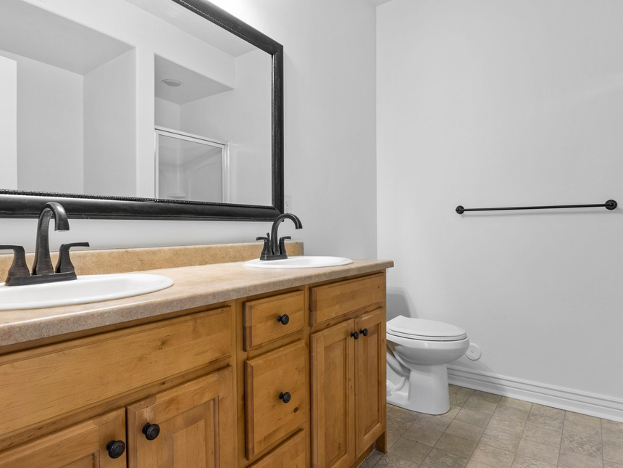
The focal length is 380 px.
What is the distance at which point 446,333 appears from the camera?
6.42 ft

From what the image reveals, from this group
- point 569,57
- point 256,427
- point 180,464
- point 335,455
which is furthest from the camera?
point 569,57

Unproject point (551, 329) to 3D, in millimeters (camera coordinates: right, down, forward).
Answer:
(1335, 528, 2111)

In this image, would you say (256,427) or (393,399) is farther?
(393,399)

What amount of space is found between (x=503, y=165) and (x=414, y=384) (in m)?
1.35

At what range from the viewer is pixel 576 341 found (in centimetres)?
205

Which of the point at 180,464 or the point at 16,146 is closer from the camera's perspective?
the point at 180,464

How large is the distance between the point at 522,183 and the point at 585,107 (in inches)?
18.8

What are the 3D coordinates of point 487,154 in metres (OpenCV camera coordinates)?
(1.05, -0.47, 2.29)

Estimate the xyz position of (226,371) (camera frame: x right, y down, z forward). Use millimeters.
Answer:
(-203, 327, 916)

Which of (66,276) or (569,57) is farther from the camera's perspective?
(569,57)

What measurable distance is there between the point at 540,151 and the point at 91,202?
219 cm

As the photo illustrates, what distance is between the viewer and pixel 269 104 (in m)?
1.82

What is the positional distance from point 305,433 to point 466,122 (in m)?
2.00

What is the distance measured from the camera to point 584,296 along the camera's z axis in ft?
6.63

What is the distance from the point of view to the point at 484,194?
230 centimetres

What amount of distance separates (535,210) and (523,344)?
0.77 m

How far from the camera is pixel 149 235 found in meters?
1.34

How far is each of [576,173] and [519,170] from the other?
0.27 m

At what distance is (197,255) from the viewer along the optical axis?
1.40 m

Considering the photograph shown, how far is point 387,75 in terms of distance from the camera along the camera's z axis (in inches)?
104

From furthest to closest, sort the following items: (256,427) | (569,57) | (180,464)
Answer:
(569,57) > (256,427) > (180,464)

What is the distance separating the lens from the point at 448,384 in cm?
225
